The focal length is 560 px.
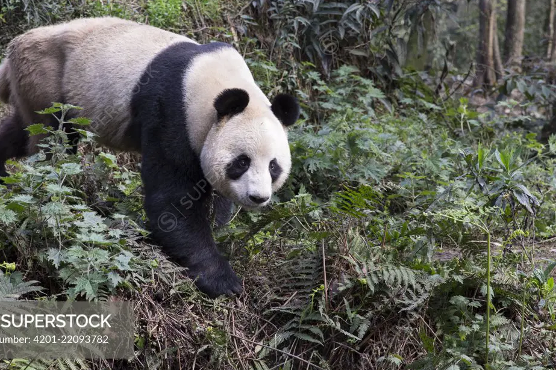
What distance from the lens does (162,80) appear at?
4.79 meters

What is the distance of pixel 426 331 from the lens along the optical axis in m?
4.06

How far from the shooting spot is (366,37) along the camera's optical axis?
8692 mm

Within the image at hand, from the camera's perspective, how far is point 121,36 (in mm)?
5441

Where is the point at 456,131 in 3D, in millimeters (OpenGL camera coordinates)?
(2502, 750, -7889)

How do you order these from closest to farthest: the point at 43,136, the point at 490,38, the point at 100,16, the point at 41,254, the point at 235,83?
1. the point at 41,254
2. the point at 235,83
3. the point at 43,136
4. the point at 100,16
5. the point at 490,38

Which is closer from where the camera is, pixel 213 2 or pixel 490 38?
pixel 213 2

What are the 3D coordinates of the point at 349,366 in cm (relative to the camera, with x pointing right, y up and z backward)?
(50, -128, -394)

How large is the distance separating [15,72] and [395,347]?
4.44m

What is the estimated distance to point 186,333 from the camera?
3.91m

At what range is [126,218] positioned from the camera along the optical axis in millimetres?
4480

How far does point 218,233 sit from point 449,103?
5282 millimetres

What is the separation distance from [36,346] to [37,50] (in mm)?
3230

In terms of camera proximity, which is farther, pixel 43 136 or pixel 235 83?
pixel 43 136

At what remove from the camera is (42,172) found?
4273 millimetres

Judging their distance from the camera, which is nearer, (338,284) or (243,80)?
(338,284)

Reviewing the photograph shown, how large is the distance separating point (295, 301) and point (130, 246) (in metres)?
1.31

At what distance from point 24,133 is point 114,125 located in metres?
1.29

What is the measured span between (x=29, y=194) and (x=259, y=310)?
6.35 ft

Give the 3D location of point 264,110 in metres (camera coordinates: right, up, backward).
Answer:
(-0.11, 0.61, -4.57)

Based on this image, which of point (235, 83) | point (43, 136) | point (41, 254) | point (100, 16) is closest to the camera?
point (41, 254)

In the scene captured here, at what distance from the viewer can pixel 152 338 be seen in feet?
12.4

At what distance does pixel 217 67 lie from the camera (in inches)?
191
